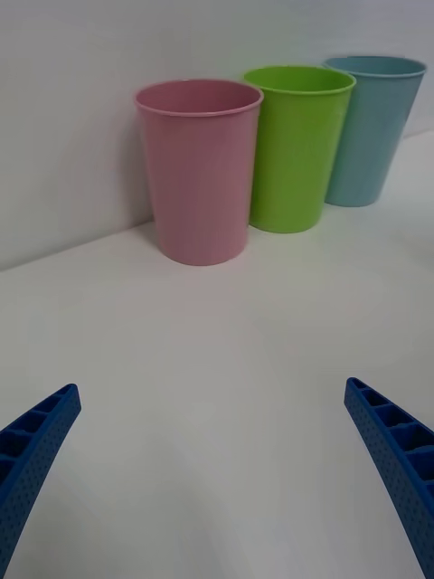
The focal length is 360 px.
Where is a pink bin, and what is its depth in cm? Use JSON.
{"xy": [199, 154], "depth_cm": 43.1}
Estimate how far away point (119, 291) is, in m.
0.511
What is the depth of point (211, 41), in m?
0.510
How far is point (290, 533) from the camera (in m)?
0.278
